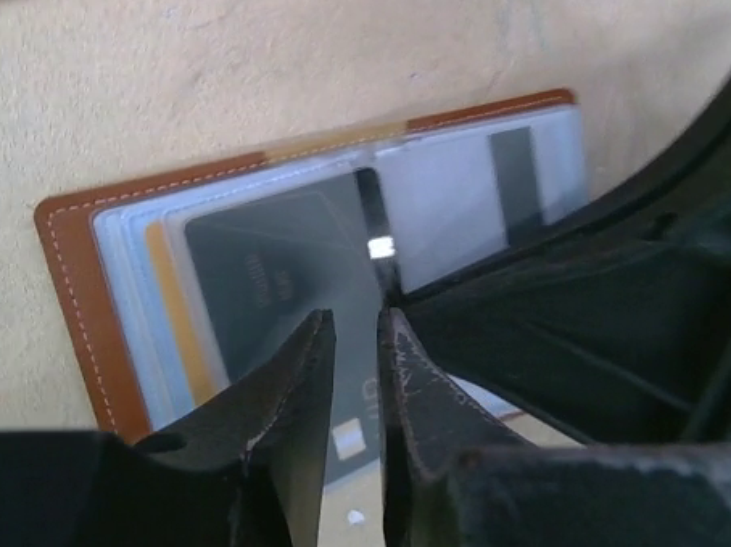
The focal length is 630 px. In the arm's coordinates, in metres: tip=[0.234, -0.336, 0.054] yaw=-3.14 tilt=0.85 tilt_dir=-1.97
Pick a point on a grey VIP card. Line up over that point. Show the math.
Grey VIP card: pixel (282, 256)
Going straight down, the gripper lands at: (316, 300)
Error right in the picture ≈ -0.009 m
Error up in the picture ≈ 0.013 m
Picture right, in the arm's axes = (cos(yaw), sin(yaw)) = (cos(-3.14), sin(-3.14)) = (-1.000, -0.002)
Picture up, in the arm's axes = (-sin(yaw), cos(yaw)) = (0.002, -1.000)
Move = error right · picture right + error up · picture up = -0.009 · (-1.000, -0.002) + 0.013 · (0.002, -1.000) = (0.009, -0.013) m
Goal = tip + move = (0.234, -0.336) + (0.009, -0.013) = (0.243, -0.349) m
Length of the move = √(0.009² + (-0.013)²) = 0.016 m
Lined up before the move (within 0.02 m)? 0.016 < 0.02, so yes
